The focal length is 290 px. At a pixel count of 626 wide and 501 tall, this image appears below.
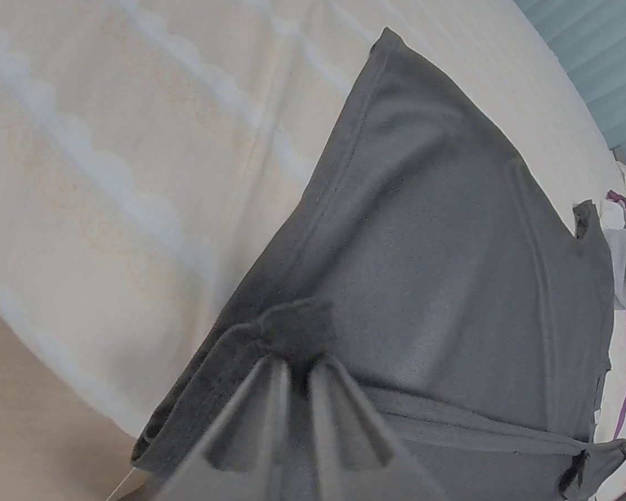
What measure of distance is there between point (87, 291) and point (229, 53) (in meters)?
0.149

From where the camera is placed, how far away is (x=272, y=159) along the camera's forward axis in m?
0.148

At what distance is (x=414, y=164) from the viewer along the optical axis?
7.67 inches

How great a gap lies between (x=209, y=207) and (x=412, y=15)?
1.064 ft

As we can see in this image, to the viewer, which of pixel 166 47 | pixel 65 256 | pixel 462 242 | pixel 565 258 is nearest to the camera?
pixel 65 256

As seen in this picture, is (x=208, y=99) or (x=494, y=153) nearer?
(x=208, y=99)

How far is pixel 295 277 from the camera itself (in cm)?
14.0

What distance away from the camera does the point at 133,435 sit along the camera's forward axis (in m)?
0.108

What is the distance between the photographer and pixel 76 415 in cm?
9.8

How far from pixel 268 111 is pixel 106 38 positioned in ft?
0.338

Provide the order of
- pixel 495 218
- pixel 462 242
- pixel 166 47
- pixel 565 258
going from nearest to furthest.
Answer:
pixel 166 47, pixel 462 242, pixel 495 218, pixel 565 258

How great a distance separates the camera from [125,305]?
0.107 meters

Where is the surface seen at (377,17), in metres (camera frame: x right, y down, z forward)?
(0.066, -0.223, 0.225)

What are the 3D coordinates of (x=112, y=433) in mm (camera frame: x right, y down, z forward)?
(-88, 85, 104)

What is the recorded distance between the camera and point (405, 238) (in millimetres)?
178

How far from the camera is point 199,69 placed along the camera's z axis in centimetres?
13.5

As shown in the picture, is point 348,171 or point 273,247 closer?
point 273,247

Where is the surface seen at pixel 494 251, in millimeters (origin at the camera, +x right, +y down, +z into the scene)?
(155, 4, 227)

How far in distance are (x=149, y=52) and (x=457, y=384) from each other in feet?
0.901

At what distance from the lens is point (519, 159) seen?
0.898ft

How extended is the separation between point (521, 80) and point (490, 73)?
0.148 m

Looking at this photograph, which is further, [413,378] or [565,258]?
[565,258]

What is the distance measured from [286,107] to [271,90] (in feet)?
0.046
